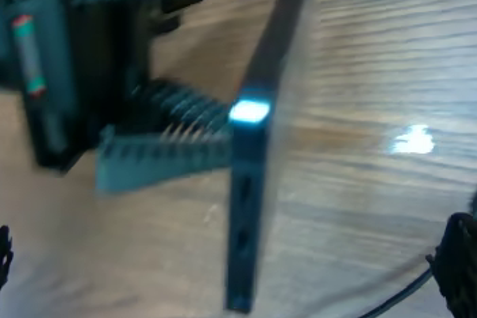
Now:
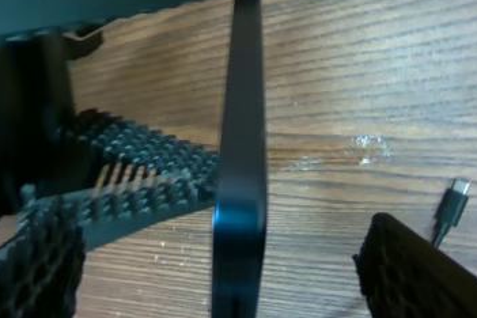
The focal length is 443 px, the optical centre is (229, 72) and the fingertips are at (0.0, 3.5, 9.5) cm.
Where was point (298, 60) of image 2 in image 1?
[352, 53]
